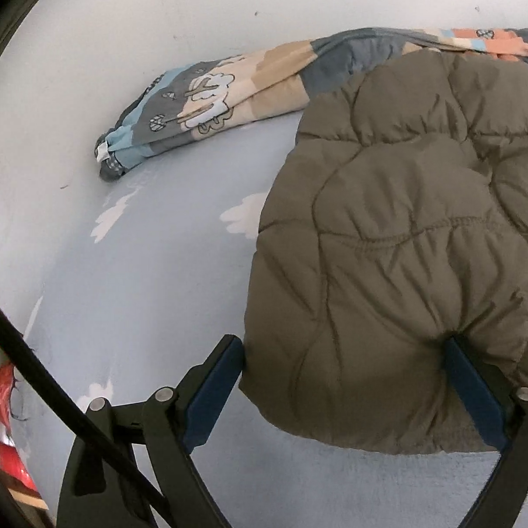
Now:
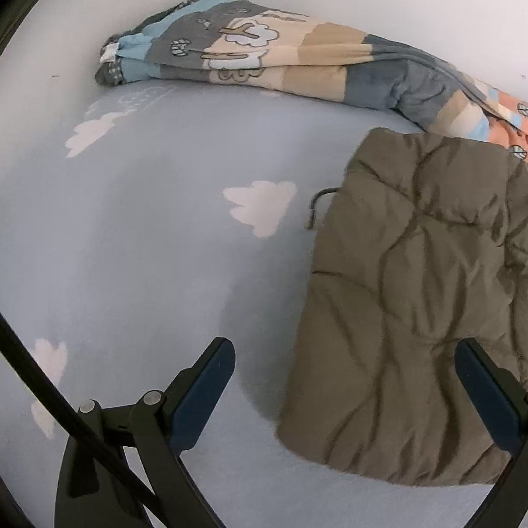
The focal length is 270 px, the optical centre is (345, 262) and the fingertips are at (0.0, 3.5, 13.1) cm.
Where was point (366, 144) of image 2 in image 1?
[304, 118]
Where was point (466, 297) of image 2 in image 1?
[421, 185]
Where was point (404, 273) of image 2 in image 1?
[339, 191]
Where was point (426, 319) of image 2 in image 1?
[374, 223]
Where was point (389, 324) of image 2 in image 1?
[325, 243]
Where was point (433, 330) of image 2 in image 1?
[386, 229]
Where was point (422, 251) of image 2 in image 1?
[362, 169]
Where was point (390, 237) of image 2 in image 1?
[327, 173]
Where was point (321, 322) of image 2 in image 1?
[258, 270]
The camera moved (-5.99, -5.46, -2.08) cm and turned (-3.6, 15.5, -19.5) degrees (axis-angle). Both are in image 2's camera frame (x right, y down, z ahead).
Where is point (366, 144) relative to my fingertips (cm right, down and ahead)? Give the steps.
Match in image 1: (304, 118)
Lens distortion: noticeable, but triangulation still works here
Corrected for the turn = (304, 118) rotated by (3.6, -15.5, 19.5) degrees = (283, 68)
Disparity in x = 283 - 366 = -83 px
Pixels from centre = 283 - 345 = -62 px
Depth = (focal length * move right - pixels from centre * move ahead) / disparity = (270 * (-5.99) - (-62) * (-2.08)) / (-83) = (-1617.3 - 128.96) / (-83) = -1746.26 / (-83) = 21.0 cm
Right of the camera ≈ 1.8 cm
Down from the camera ≈ -9.9 cm
From the fingertips = (right, down, depth) - fingertips = (1.8, -9.9, 21.0) - (0.0, 3.5, 13.1) = (1.8, -13.4, 7.9) cm
If I closed now, would that point be between the fingertips? no
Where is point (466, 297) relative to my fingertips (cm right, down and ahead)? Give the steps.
Match in image 1: (421, 185)
Lens distortion: small
Corrected for the turn = (421, 185) rotated by (3.6, -15.5, 19.5) degrees = (371, 188)
Disparity in y = 188 - 297 = -109 px
Pixels from centre = 188 - 262 = -74 px
Depth = (focal length * move down - pixels from centre * move ahead) / disparity = (270 * (-5.46) - (-74) * (-2.08)) / (-109) = (-1474.2 - 153.92) / (-109) = -1628.12 / (-109) = 14.9 cm
Right of the camera ≈ 7.2 cm
Down from the camera ≈ 2.1 cm
From the fingertips = (right, down, depth) - fingertips = (7.2, 2.1, 14.9) - (0.0, 3.5, 13.1) = (7.2, -1.4, 1.8) cm
If I closed now, would that point be between the fingertips? no
